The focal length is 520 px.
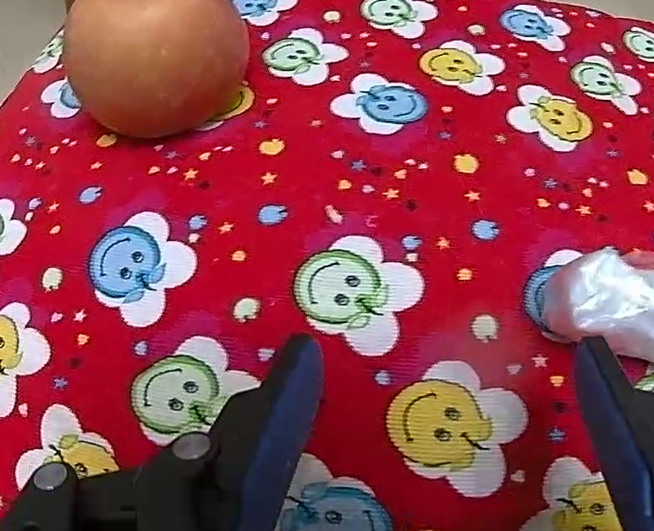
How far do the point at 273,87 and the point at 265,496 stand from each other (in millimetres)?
175

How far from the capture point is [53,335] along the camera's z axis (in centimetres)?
15.4

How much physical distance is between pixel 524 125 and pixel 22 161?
215 millimetres

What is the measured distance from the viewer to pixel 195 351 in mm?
151

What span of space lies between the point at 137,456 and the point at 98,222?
8.4cm

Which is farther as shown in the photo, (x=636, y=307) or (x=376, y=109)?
(x=376, y=109)

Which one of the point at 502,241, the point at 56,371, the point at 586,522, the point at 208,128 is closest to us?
the point at 586,522

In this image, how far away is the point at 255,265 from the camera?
166 mm

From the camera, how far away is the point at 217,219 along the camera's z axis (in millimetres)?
176

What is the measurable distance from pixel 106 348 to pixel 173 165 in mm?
74

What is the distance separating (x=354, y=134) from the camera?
0.195 metres

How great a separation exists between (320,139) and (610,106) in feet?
0.435

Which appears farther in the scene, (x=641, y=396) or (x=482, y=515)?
(x=482, y=515)

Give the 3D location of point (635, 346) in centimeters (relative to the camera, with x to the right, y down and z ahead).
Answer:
(8.6, 2.5, 12.9)

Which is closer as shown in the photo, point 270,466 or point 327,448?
point 270,466

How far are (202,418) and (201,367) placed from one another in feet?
0.053

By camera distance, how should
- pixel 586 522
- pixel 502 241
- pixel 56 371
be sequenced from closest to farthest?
pixel 586 522 → pixel 56 371 → pixel 502 241

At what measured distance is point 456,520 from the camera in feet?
0.405

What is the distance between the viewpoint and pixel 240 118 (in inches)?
8.02

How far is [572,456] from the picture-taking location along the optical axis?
0.423 ft

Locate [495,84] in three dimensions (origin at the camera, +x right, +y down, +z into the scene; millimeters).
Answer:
(72, -80, 211)

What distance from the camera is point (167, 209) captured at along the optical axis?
0.179 metres

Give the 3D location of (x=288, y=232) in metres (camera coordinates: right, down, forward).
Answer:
(-0.013, -0.011, 0.173)
